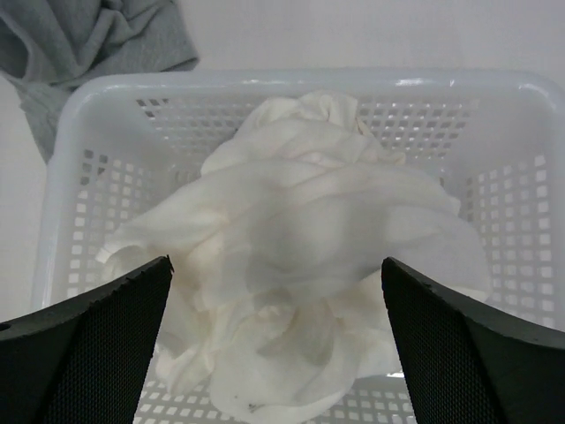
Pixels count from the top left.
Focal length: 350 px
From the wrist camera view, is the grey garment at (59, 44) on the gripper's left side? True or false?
true

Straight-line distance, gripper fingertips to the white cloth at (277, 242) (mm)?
40mm

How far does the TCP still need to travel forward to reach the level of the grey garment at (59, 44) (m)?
0.221m

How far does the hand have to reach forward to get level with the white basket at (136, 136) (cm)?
14.1cm

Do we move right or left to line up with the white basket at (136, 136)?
left

